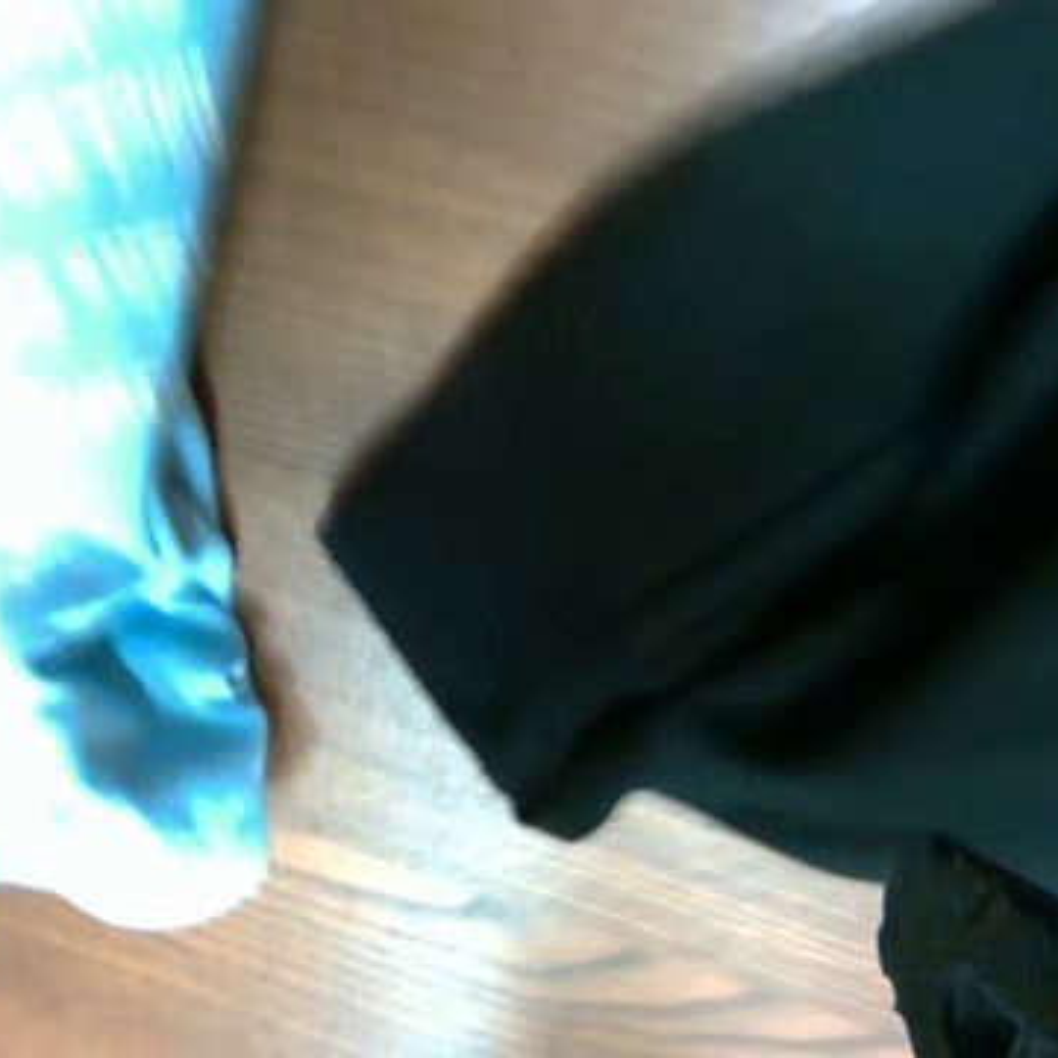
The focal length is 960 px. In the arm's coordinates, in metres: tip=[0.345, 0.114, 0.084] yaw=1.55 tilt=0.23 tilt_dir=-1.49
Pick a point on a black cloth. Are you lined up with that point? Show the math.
Black cloth: at (853, 527)
Spot straight below the gripper: (548, 486)
Offset right in the picture ~ 0.053 m
Offset up in the picture ~ -0.002 m
Picture right, in the arm's axes = (cos(yaw), sin(yaw)) = (cos(1.55), sin(1.55)) = (0.021, 1.000)
Picture up, in the arm's axes = (-sin(yaw), cos(yaw)) = (-1.000, 0.021)
Move = offset right * picture right + offset up * picture up = 0.053 * (0.021, 1.000) + (-0.002) * (-1.000, 0.021) = (0.003, 0.053) m
Goal = tip + move = (0.345, 0.114) + (0.003, 0.053) = (0.348, 0.167) m
Length of the move = sqrt(0.003**2 + 0.053**2) = 0.053 m
Lined up (within 0.02 m)? 0.053 >= 0.02, so no
